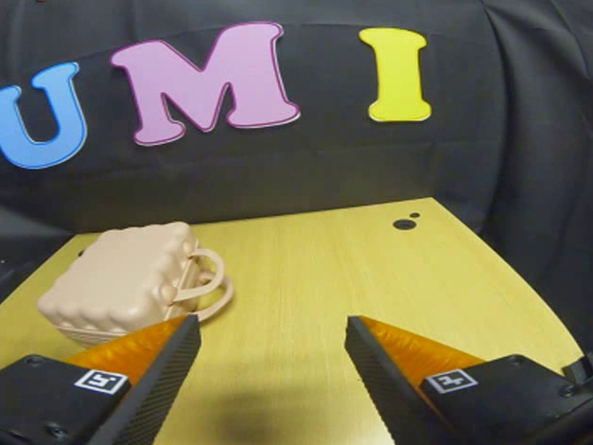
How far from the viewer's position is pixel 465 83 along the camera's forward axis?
0.546 metres

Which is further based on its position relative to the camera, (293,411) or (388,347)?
(293,411)

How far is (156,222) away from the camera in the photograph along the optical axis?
72.5cm

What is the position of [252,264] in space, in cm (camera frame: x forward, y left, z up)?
(58.6, 9.1, -9.9)

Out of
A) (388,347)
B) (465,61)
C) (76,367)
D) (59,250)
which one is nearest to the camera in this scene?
(76,367)

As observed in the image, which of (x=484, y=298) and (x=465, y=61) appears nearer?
(x=484, y=298)

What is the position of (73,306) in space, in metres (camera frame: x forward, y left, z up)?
(0.281, 0.300, -0.131)

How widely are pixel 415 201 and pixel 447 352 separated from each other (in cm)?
75.1

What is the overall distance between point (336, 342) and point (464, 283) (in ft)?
0.896

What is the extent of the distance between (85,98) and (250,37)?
39.1cm

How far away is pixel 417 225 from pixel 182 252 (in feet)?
1.743

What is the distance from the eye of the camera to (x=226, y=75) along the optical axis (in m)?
0.489

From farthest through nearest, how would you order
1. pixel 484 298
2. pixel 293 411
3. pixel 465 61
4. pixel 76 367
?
pixel 465 61
pixel 484 298
pixel 293 411
pixel 76 367

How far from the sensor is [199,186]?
2.183 ft

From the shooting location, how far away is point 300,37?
1.492 feet

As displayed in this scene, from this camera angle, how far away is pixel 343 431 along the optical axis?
0.774ft

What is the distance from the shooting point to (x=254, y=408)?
280 millimetres

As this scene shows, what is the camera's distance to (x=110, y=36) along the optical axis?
35.3 cm

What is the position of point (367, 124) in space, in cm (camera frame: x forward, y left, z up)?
(61.5, -17.0, 25.6)

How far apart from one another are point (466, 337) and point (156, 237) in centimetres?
54.9

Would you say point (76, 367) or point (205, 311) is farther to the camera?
point (205, 311)

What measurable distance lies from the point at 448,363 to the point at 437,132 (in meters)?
0.719

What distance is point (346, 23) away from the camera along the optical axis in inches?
17.23
